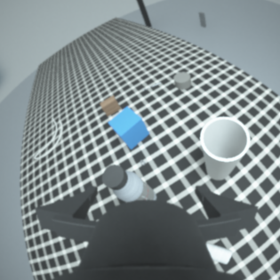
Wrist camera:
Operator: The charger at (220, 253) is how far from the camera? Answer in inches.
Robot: It's roughly 7 in from the lens.
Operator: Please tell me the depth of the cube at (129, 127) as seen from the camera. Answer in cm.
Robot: Depth: 33 cm.
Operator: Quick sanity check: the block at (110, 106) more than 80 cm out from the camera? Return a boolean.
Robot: False
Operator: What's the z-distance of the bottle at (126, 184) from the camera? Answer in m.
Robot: That's 0.20 m.
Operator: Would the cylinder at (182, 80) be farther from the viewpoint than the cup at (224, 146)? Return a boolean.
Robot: True
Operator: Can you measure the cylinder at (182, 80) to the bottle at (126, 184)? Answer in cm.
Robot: Around 31 cm, point to point.
